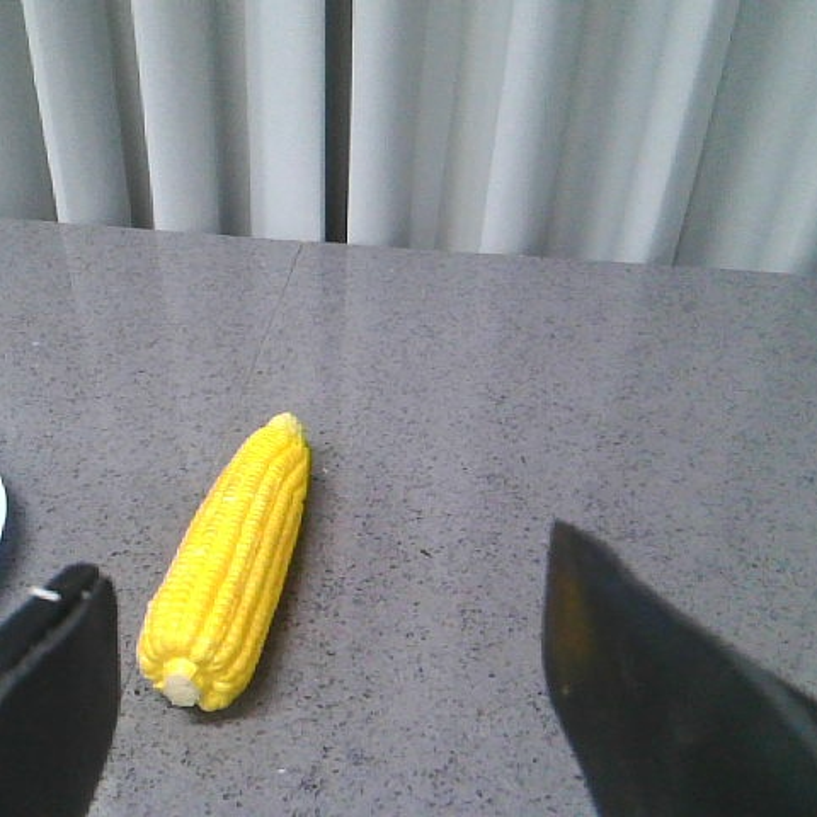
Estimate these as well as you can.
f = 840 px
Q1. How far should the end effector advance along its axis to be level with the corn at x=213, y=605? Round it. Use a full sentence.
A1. Only counting the approach direction, the corn at x=213, y=605 is forward of the fingertip plane by 0.19 metres.

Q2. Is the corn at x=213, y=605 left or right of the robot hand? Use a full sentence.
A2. To line up with the corn at x=213, y=605, the gripper must shift left.

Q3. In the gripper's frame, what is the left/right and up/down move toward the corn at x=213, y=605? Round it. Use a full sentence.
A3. The sideways and vertical offset from the gripper's axis to the corn at x=213, y=605 is 0.05 metres left and 0.13 metres down.

